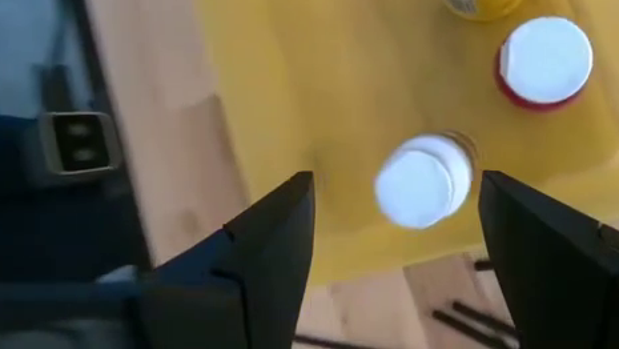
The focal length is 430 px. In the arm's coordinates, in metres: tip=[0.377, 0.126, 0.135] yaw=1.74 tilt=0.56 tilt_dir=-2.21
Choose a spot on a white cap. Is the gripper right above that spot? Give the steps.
White cap: pixel (423, 180)
Where the gripper would land: (443, 170)
Error right in the image: about -0.007 m
Error up in the image: about -0.004 m
Image right, in the arm's axes = (cos(yaw), sin(yaw)) = (cos(1.74), sin(1.74)) = (-0.168, 0.986)
Image up, in the arm's axes = (-sin(yaw), cos(yaw)) = (-0.986, -0.168)
Move = error right * image right + error up * image up = -0.007 * (-0.168, 0.986) + (-0.004) * (-0.986, -0.168) = (0.005, -0.006) m
Target = tip + move = (0.377, 0.126) + (0.005, -0.006) = (0.382, 0.120) m
Distance to move = sqrt(0.005^2 + (-0.006)^2) = 0.008 m
Lined up (within 0.02 m)? 0.008 < 0.02, so yes
